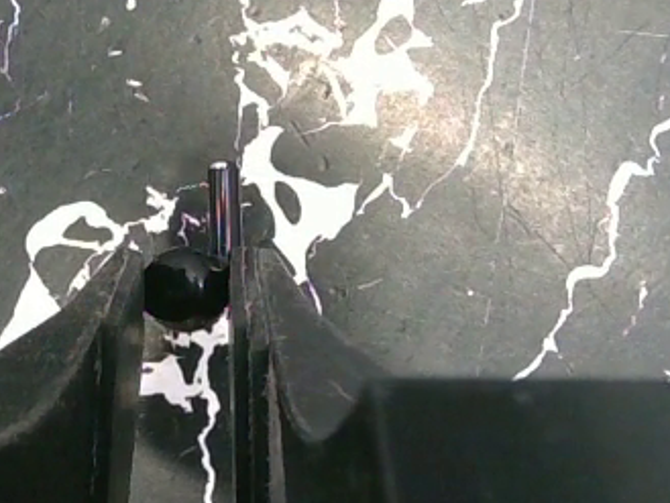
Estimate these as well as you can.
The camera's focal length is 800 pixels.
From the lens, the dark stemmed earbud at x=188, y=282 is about 5.8 inches away.
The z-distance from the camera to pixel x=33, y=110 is 6.7 inches.
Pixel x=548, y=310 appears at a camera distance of 7.2 inches.
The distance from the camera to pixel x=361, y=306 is 7.1 inches.
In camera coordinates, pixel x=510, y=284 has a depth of 7.2 inches.
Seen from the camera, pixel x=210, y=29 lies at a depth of 6.7 inches.
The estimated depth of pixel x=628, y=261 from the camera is 7.2 inches.
